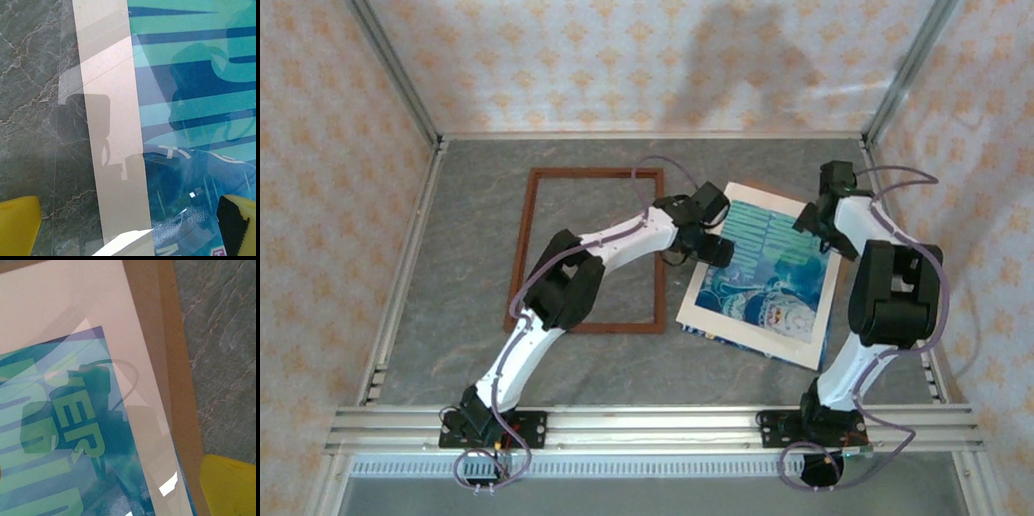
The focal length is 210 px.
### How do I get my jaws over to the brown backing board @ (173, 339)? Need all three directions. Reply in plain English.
51 mm right, 39 mm up and 74 mm forward, gripper frame.

